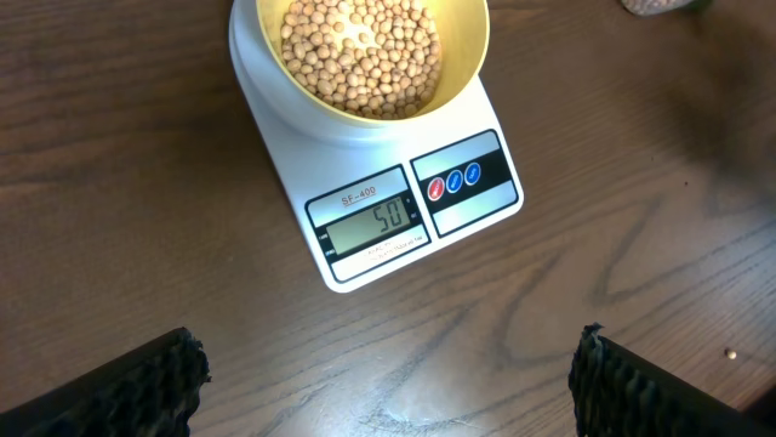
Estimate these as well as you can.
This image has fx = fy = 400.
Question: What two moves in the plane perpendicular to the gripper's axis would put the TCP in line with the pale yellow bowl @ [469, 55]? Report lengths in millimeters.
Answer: Shift 44mm right and 58mm up.

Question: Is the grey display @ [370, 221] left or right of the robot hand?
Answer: Left!

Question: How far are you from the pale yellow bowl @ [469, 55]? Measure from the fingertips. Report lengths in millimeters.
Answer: approx 181mm

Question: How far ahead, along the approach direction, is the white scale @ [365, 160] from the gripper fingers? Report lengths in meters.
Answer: Something like 0.168m.

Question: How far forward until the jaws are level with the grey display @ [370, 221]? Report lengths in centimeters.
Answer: 15.2cm ahead.

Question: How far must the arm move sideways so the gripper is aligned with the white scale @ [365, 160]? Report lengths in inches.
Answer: My estimate is 0.6in left.

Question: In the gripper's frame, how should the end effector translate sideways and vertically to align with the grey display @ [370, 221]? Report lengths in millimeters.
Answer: It's 13mm left and 39mm down in the gripper's frame.

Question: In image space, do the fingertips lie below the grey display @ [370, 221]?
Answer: Yes.

